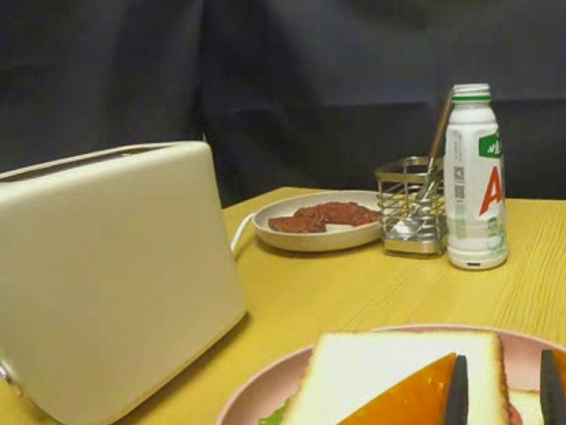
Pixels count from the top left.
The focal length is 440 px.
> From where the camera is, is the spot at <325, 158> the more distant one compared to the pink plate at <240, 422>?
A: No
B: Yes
B
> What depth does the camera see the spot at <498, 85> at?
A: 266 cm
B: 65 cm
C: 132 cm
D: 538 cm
B
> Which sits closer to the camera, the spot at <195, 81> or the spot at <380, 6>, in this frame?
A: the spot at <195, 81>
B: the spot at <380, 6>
B
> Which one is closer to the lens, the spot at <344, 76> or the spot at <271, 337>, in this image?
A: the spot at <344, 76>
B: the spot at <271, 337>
B
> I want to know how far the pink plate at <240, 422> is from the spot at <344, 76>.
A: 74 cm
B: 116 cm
A
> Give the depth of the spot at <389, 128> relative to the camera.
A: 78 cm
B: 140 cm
A
